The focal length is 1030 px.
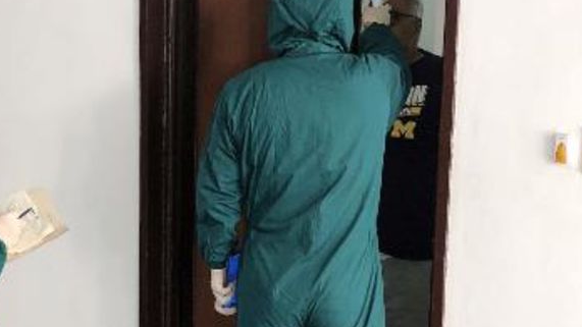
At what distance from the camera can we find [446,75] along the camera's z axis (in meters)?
2.38

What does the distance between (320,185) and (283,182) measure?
83 millimetres

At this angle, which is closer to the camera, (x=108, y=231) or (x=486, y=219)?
(x=486, y=219)

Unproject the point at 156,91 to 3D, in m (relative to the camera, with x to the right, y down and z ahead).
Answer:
(-0.36, -0.20, 2.76)

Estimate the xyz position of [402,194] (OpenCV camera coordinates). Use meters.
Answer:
(0.31, 0.09, 2.92)

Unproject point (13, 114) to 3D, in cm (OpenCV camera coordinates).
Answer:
(-81, -15, 296)

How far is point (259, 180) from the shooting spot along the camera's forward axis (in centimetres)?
236

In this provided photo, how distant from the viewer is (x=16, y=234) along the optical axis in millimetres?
2030

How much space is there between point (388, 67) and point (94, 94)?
876mm

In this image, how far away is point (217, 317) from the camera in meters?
3.03

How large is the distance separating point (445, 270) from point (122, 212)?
93 centimetres

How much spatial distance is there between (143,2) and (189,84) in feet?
0.87

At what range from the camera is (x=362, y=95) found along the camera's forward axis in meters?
2.33

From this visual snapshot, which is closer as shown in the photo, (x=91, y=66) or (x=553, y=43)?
(x=553, y=43)

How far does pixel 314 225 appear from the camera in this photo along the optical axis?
7.56 feet

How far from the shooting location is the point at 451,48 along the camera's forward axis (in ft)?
7.79

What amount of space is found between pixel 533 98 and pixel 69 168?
1300 mm

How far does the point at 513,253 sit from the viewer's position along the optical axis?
2.37 m

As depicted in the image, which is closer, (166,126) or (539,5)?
(539,5)

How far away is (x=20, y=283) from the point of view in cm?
301

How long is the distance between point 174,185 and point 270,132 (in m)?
0.58
